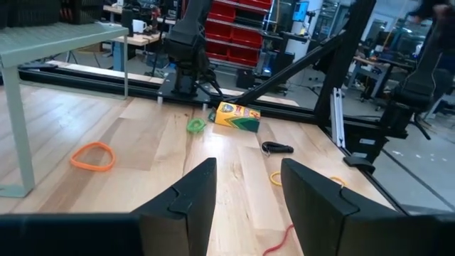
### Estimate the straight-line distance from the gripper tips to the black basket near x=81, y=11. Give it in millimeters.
427 millimeters.

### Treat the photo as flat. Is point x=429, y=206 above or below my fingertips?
Below.

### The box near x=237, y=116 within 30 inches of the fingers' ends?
Yes.

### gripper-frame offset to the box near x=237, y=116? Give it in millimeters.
Right 6 millimeters, down 88 millimeters, forward 381 millimeters.

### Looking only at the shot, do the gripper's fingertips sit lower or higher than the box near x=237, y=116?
Lower.

